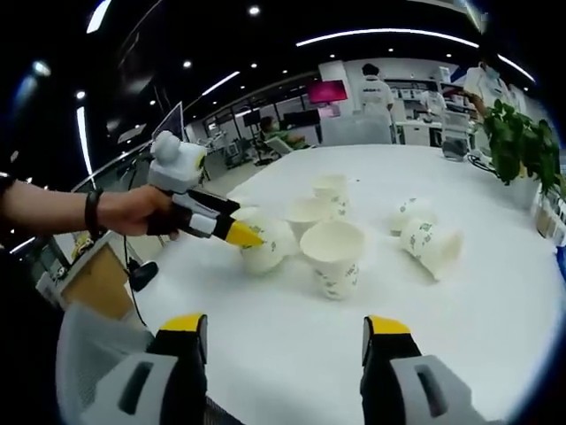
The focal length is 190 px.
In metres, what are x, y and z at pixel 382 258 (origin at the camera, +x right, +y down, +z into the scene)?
(0.157, 0.051, 0.266)

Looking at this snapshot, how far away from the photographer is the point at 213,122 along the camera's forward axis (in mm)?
4983

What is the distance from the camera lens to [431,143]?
6.146 ft

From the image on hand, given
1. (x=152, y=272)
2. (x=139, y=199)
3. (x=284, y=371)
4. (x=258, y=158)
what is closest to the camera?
(x=284, y=371)

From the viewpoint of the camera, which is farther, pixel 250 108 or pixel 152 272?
pixel 250 108

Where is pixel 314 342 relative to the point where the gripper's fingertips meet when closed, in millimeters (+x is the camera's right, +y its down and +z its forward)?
(24, 82, 60)

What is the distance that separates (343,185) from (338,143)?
2.807ft

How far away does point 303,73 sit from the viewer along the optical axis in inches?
144.53

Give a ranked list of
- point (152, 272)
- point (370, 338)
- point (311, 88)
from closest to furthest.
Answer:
point (370, 338), point (152, 272), point (311, 88)

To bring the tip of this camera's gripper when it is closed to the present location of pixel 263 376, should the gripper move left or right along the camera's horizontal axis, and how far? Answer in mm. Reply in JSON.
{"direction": "left", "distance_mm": 36}

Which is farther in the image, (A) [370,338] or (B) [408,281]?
(B) [408,281]

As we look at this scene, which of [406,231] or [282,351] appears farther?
[406,231]

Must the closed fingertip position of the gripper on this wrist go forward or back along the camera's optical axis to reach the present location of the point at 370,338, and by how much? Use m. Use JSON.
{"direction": "back", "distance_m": 0.054}

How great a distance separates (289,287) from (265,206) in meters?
0.312

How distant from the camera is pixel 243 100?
4540mm

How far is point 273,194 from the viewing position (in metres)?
0.600

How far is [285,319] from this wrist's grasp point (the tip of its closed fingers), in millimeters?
120

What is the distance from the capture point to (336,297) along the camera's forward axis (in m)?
0.229

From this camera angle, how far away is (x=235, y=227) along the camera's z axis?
0.758 feet

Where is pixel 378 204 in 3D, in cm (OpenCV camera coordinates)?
(21.9, -5.0, 39.3)

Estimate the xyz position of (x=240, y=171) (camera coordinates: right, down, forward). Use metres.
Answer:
(-1.070, -1.358, 4.354)

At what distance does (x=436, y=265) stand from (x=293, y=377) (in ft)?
0.728

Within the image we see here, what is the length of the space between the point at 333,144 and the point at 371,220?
0.875 m

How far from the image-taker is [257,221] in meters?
0.251

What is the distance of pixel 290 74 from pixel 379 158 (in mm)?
4900

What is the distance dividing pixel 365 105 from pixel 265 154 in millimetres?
3177

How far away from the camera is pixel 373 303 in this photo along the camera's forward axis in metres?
0.207
